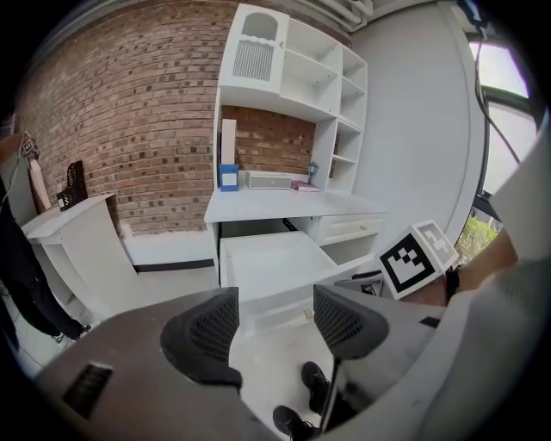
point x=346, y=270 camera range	25.1 cm
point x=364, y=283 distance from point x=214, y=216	36.4 cm
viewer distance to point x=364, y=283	16.6 cm
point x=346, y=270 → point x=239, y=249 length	34.5 cm
